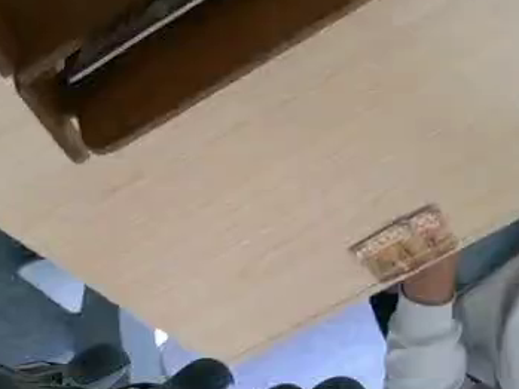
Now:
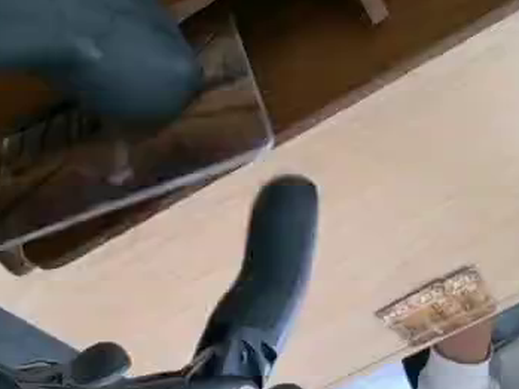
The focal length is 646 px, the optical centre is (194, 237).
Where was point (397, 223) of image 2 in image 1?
[368, 162]
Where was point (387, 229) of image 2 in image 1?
[359, 168]
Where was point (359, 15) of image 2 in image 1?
out of view
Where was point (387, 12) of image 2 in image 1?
out of view
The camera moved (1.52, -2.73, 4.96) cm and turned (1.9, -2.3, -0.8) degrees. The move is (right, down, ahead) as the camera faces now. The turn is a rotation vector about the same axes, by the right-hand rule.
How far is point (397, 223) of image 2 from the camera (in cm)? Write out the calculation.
In image 1: (368, 162)
Lens distortion: small
With the camera's turn undone = (368, 162) rotated by (-1.9, 2.3, 0.8) degrees = (396, 186)
Parallax in y = 186 - 223 = -37 px
Pixels from centre = 186 - 237 = -51 px
Depth = (focal length × move down - pixels from centre × move ahead) / parallax = (646 × (-2.73) - (-51) × 4.96) / (-37) = (-1763.58 - (-252.96)) / (-37) = -1510.62 / (-37) = 40.8 cm
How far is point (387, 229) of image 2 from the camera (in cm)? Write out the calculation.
In image 1: (359, 168)
Lens distortion: small
With the camera's turn undone = (359, 168) rotated by (-1.9, 2.3, 0.8) degrees = (387, 191)
Parallax in y = 191 - 229 = -38 px
Pixels from centre = 191 - 237 = -46 px
Depth = (focal length × move down - pixels from centre × move ahead) / parallax = (646 × (-2.73) - (-46) × 4.96) / (-38) = (-1763.58 - (-228.16)) / (-38) = -1535.42 / (-38) = 40.4 cm
